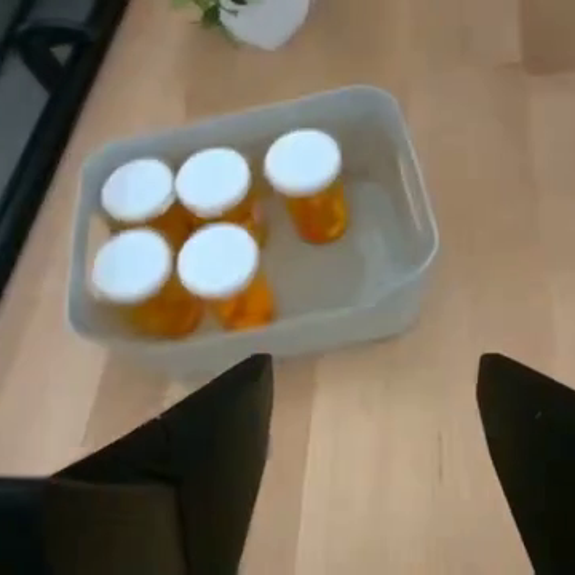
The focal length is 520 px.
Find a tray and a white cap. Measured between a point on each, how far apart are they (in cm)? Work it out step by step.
Tray: at (347, 285), depth ≈ 33.3 cm
White cap: at (304, 154), depth ≈ 30.0 cm
Offset across the image ≈ 8.0 cm
Depth offset = 33.3 - 30.0 = 3.3 cm
Total distance = √(offset across the image² + depth offset²) = √(8.0² + 3.3²) = 8.7 cm
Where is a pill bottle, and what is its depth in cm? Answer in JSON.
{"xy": [134, 278], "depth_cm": 28.2}
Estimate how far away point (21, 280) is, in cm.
37.6
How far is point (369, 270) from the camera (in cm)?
33.6
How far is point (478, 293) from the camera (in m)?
0.318
